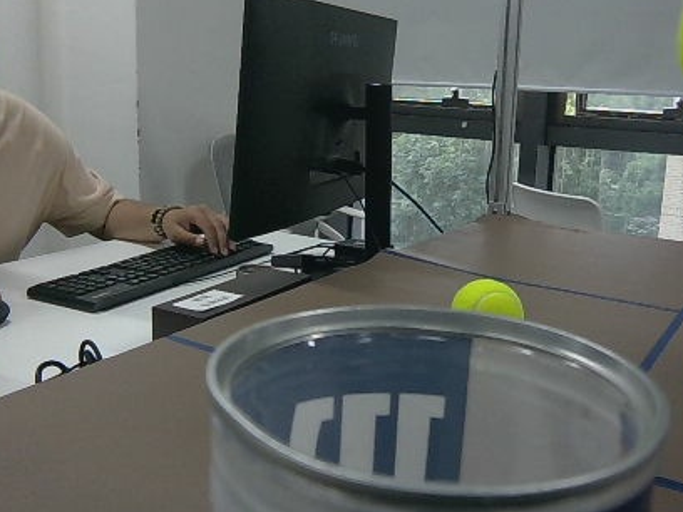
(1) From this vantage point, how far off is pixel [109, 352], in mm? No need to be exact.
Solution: 986
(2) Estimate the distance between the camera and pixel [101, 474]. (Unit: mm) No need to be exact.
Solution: 507
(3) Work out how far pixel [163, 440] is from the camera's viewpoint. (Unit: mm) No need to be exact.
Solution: 549
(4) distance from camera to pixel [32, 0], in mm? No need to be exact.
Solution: 2344
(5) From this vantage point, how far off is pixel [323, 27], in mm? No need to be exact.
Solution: 1108
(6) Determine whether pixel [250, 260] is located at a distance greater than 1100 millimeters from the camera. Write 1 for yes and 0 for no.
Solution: 1
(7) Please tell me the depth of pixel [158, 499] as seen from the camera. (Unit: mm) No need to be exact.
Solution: 480
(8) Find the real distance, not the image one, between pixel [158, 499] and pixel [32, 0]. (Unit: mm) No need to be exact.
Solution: 2226
